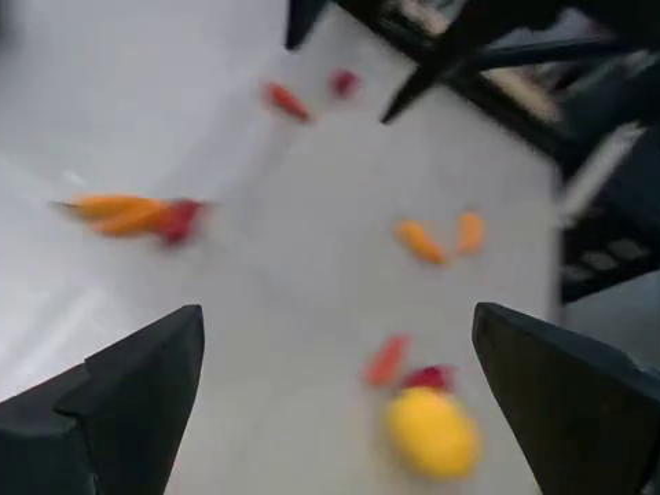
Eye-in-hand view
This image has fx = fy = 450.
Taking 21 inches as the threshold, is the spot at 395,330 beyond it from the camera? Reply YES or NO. NO
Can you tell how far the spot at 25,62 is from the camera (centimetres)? Around 32.8 centimetres
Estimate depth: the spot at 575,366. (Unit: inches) Around 3.0 inches
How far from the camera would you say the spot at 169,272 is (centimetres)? Around 30.7 centimetres
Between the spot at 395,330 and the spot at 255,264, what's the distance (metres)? Around 0.132 metres
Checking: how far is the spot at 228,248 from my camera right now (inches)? Around 13.4 inches
